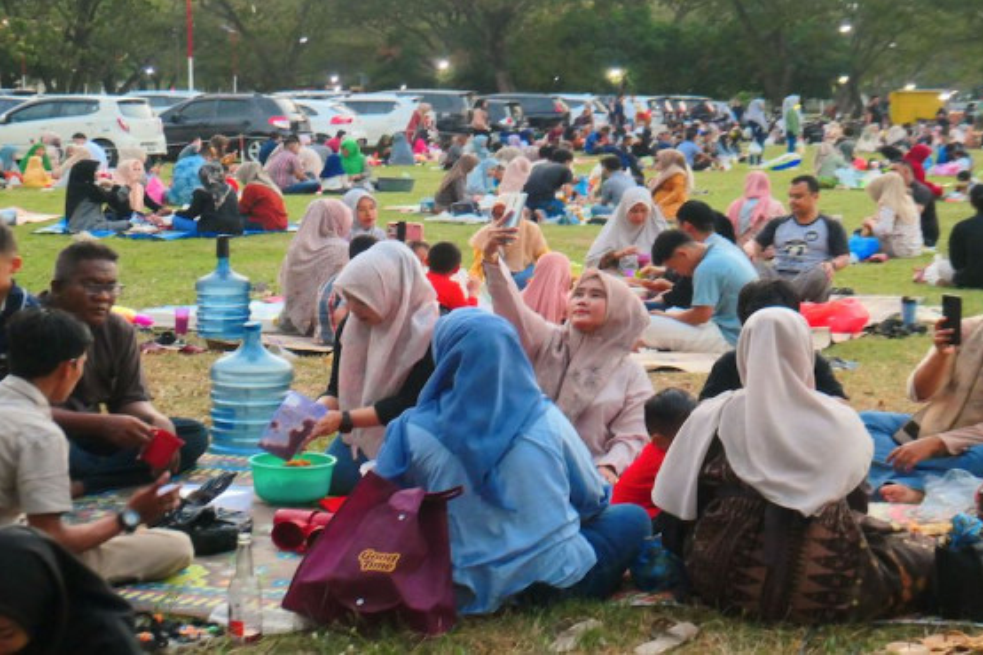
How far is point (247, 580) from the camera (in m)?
4.230
